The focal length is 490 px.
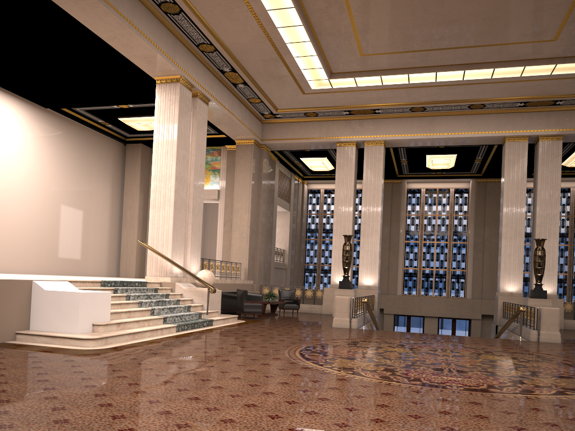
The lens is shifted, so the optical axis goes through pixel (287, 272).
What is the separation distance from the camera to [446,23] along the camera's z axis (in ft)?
38.7

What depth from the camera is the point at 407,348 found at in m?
9.15

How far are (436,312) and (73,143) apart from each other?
55.5 feet

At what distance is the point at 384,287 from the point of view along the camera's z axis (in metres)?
24.3

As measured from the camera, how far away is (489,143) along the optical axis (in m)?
17.6

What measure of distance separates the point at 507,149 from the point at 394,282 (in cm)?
908

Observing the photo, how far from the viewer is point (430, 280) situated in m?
24.3

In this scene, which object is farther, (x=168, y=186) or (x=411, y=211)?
(x=411, y=211)

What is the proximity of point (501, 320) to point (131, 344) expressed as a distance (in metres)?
12.5

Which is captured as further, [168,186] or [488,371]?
[168,186]

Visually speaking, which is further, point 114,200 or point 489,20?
point 114,200

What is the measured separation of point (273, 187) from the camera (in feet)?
68.8

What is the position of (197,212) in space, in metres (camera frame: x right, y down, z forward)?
(-2.57, -1.70, 14.22)

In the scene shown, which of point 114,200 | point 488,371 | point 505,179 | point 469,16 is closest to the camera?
point 488,371

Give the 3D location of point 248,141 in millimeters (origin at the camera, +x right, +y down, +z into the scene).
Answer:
(-1458, -4881, 18483)

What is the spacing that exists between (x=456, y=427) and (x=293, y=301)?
13.6 metres

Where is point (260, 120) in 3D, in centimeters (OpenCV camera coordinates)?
(-103, -574, 1869)

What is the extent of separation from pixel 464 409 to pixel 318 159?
17614mm

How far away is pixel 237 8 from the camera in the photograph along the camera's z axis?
11291 millimetres

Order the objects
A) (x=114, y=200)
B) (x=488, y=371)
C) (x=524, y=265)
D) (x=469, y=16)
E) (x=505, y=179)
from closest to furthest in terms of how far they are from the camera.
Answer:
1. (x=488, y=371)
2. (x=469, y=16)
3. (x=505, y=179)
4. (x=114, y=200)
5. (x=524, y=265)

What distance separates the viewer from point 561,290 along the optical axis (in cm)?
2278

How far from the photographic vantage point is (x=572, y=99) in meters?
15.4

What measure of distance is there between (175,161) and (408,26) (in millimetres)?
6663
